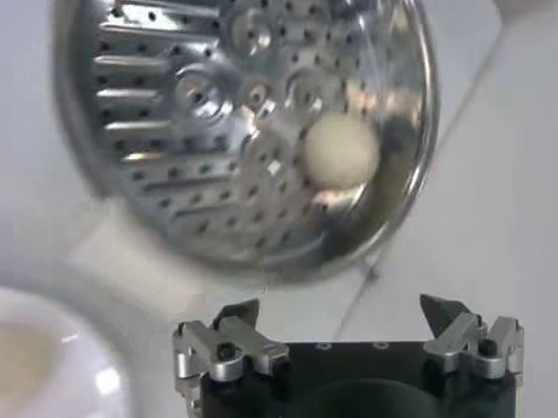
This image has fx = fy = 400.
**Do you think point 530,169 or the single bun near 340,151 is closer to the camera? Reply in plain English.**
Between point 530,169 and the single bun near 340,151, the one closer to the camera is the single bun near 340,151.

**How far off is the tray near 238,107 from the single bun near 340,151? [centimeters] Reply in plain English.**
The 3D distance between the single bun near 340,151 and the tray near 238,107 comes to 9.5 cm.

**closest to cam between the plate near 7,360 and point 177,135? Reply in plain English.**
Measured from the camera, the closer of the plate near 7,360 and point 177,135 is point 177,135.

**Estimate the distance from the camera to point 468,172. [centimeters] Reply in plain English.**
Measured from the camera, point 468,172 is 58.7 cm away.

**Report the depth value at the tray near 238,107. [centimeters] Reply in plain English.**
From the look of it, the tray near 238,107 is 34.3 cm from the camera.

**please estimate depth for point 225,81
[centimeters] Reply in plain English.**
Point 225,81 sits 33.8 cm from the camera.

**In this photo, does point 413,171 lie less than 10 cm from the point the shot was taken from?**
No

**Estimate the camera's range to point 407,183. [centimeters] Reply in plain English.**
Point 407,183 is at a depth of 34.3 cm.

